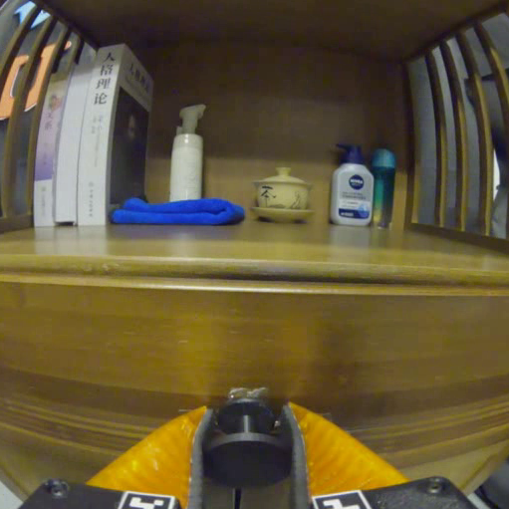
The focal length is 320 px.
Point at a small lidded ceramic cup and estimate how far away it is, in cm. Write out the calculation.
Location: (282, 194)
Endpoints: (255, 195), (310, 195)
Apparent span = 310 − 255 = 55 px
True span ≈ 7.2 cm
Depth = focal length × true span / apparent span = 320 × 7.2 / 55 = 41.9 cm
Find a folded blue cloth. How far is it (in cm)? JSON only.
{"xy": [179, 211], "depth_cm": 33.5}
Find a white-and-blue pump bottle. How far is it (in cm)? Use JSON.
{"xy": [352, 186], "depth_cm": 42.9}
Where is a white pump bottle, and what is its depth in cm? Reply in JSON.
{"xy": [186, 156], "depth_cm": 40.6}
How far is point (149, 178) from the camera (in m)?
0.45
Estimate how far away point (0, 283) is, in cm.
13.4
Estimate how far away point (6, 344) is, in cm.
14.1
